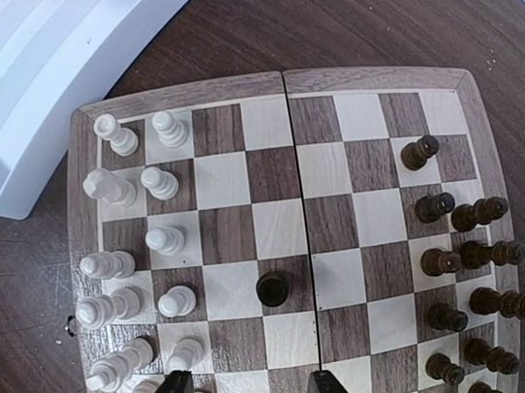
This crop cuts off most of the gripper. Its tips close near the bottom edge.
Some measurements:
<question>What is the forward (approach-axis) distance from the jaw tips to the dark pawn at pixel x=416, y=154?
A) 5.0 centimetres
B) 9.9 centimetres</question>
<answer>B</answer>
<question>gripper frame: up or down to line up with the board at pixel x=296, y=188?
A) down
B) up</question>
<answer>B</answer>
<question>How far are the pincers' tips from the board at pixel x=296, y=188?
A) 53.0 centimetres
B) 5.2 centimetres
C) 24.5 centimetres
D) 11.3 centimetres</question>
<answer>D</answer>
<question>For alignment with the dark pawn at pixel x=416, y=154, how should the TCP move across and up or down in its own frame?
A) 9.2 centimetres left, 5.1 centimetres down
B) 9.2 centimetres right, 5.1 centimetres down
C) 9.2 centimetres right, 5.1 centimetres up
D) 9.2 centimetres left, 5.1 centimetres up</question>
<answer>C</answer>
